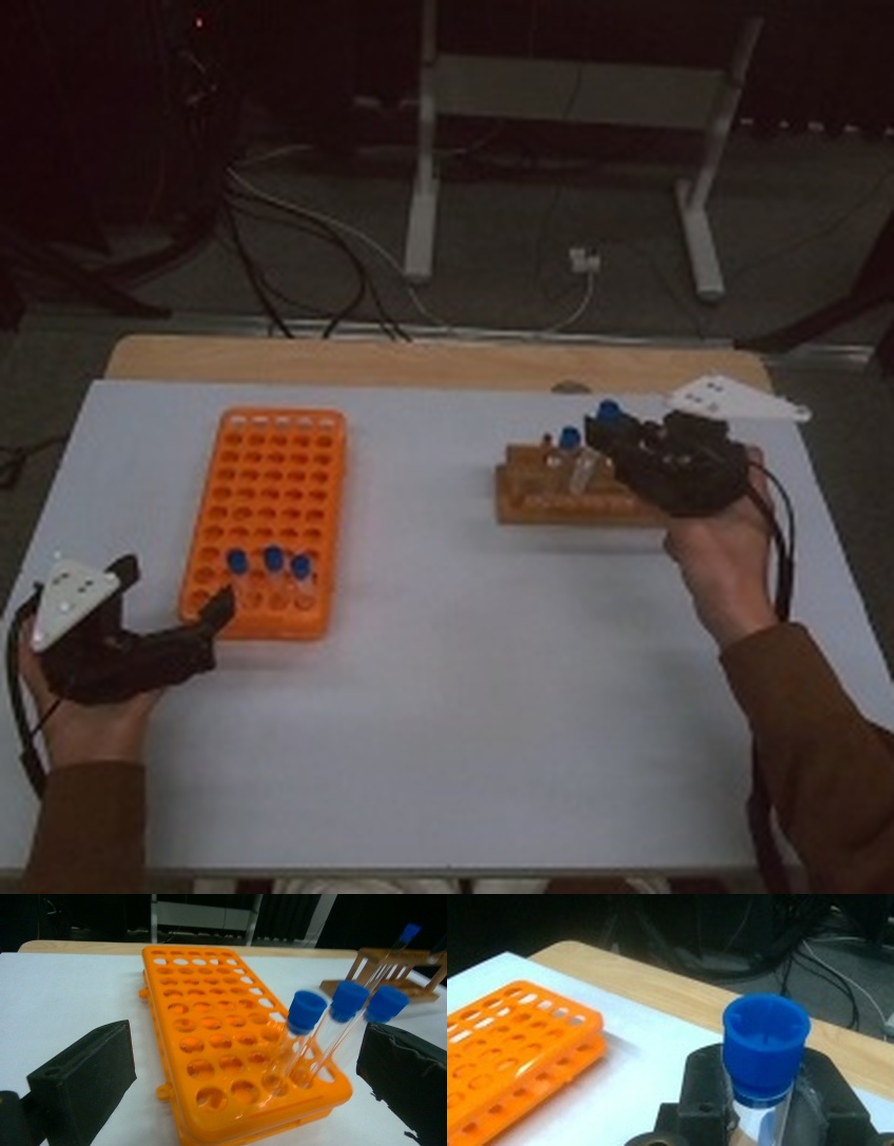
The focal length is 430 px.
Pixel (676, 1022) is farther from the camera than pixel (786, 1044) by 374 mm.
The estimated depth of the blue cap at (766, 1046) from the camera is 64 mm.
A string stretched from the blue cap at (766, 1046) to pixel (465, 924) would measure 1334 mm.
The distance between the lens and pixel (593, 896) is 1629 mm.
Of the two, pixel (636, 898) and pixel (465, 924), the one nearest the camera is pixel (465, 924).
